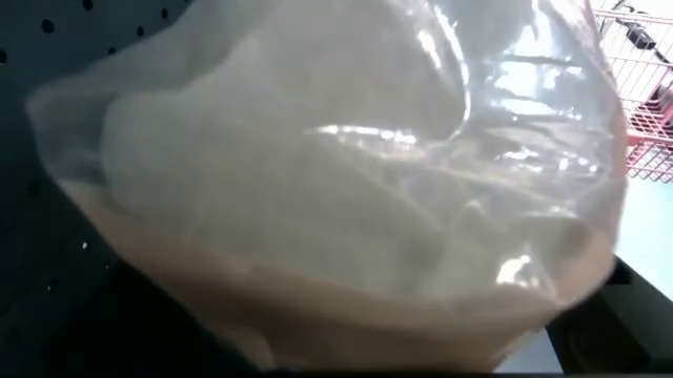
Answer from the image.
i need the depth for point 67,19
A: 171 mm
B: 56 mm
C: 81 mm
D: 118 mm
A
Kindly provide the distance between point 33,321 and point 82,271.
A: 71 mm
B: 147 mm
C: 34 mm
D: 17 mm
C
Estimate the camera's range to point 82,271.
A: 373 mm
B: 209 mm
B
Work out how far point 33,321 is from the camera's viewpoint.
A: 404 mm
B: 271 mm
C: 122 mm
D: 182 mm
D
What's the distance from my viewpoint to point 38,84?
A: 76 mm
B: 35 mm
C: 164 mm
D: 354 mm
C
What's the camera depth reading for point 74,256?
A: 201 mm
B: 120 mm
A
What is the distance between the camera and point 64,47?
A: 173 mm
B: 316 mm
A
